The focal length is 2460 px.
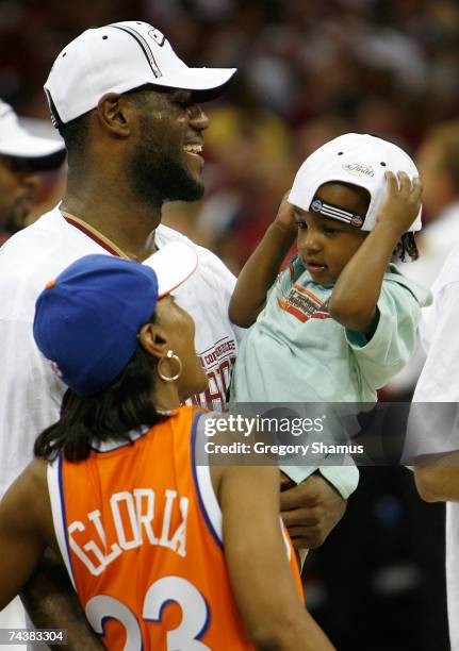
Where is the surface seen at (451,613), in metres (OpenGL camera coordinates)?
(0.52, -0.67, -5.76)

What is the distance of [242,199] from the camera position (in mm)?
14211

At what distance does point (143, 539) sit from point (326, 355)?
128cm

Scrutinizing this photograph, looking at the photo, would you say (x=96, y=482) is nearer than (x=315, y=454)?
Yes

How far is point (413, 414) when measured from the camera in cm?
551

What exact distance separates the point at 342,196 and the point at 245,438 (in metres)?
1.27

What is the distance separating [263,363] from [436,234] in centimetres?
540

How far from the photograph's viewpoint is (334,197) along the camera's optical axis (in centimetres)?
578

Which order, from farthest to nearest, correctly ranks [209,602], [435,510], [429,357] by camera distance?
[435,510] > [429,357] > [209,602]

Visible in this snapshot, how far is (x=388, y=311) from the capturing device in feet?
18.3

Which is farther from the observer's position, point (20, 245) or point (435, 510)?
point (435, 510)

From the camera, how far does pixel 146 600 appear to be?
461 cm

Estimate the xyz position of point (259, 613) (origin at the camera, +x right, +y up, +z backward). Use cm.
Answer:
(5, -51, -434)

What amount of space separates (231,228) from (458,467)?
8.15 metres

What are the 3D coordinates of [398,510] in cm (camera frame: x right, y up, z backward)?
(73, -80, -1065)

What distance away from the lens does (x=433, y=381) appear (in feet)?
17.6

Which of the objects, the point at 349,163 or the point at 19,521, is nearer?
the point at 19,521

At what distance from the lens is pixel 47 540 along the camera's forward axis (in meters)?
4.78

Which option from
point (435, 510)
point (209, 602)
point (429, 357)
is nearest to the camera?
point (209, 602)

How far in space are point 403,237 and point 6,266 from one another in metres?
1.00

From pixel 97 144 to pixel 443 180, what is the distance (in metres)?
5.79

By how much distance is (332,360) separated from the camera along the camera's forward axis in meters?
5.77

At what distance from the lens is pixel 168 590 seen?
180 inches
